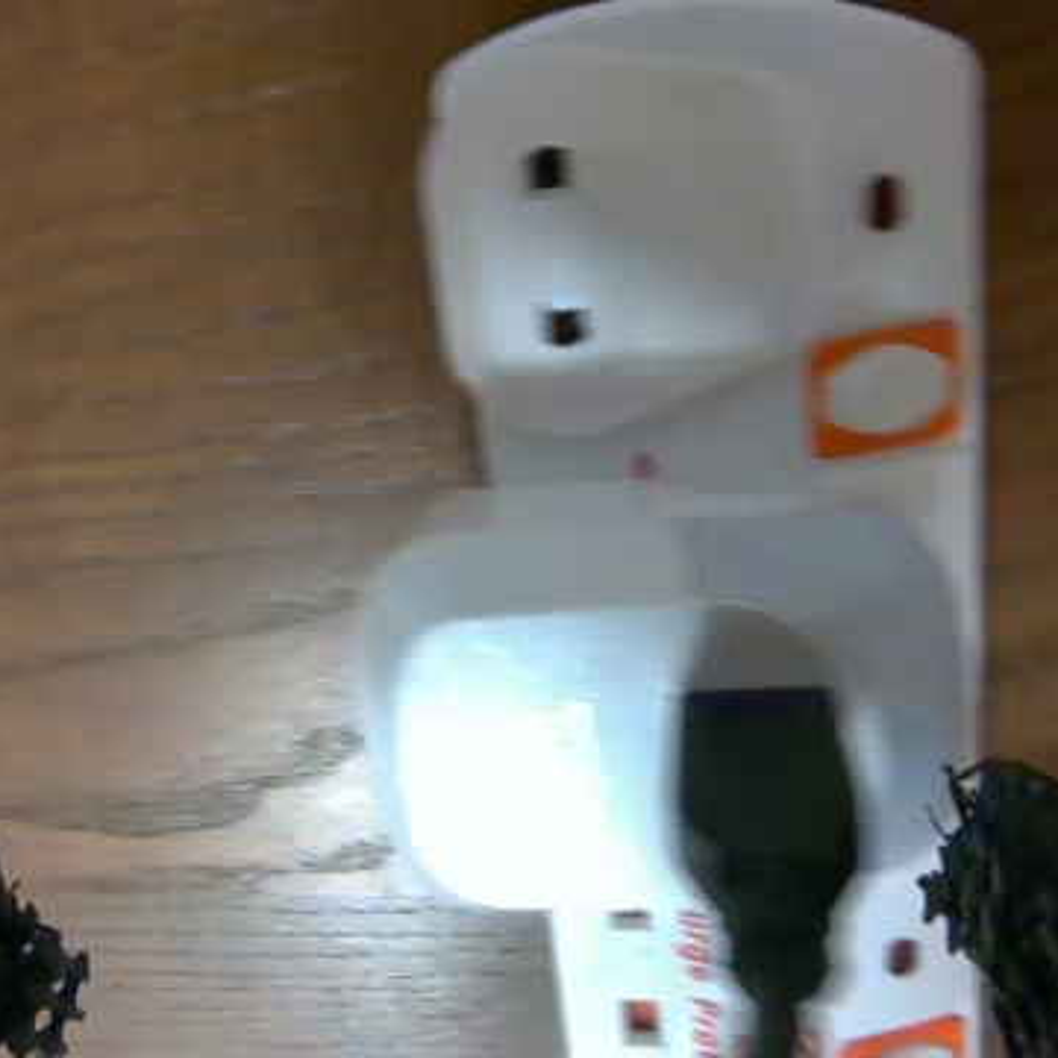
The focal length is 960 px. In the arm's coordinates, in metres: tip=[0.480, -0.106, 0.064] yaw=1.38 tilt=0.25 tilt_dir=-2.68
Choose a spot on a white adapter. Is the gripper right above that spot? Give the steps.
White adapter: at (703, 195)
Where the gripper would land: (477, 769)
Offset right in the image ≈ 0.023 m
Offset up in the image ≈ 0.069 m
Image right, in the arm's axes = (cos(yaw), sin(yaw)) = (cos(1.38), sin(1.38)) = (0.190, 0.982)
Image up, in the arm's axes = (-sin(yaw), cos(yaw)) = (-0.982, 0.190)
Move = offset right * image right + offset up * image up = 0.023 * (0.190, 0.982) + 0.069 * (-0.982, 0.190) = (-0.063, 0.036) m
Goal = tip + move = (0.480, -0.106) + (-0.063, 0.036) = (0.417, -0.070) m
Length of the move = sqrt((-0.063)^2 + 0.036^2) = 0.073 m
Lined up (within 0.02 m)? 0.073 >= 0.02, so no
